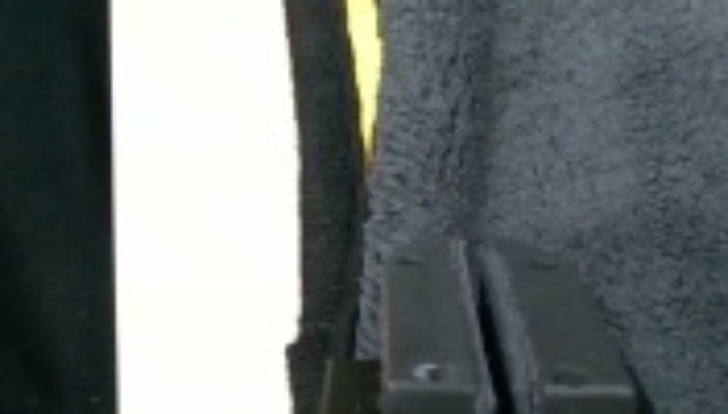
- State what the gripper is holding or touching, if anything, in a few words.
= Possibly touching grey fleecy fabric.
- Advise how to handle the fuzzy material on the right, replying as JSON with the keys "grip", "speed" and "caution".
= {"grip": "pinch a fold gently between the jaws", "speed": "slow", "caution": "avoid snagging or pulling the pile"}
- I'd like the distance from the camera to the spot @ (357, 31). (Unit: m)
= 0.149
- Check whether the distance from the camera to the spot at (659, 117) exceeds 0.29 m. Answer yes or no.
= no
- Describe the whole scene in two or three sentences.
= A close-up view shows dark gripper jaws at the bottom, in front of a grey, fuzzy fabric that fills the right side. To the left are a dark strip, a sliver of bright yellow and a broad, very bright white area. The far left edge is very dark.
- Which is at a greater distance from the camera, the spot at (655, 229) or the spot at (146, 300)?
= spot at (146, 300)
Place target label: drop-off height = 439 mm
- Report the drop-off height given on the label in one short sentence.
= The drop-off height is 439 mm.
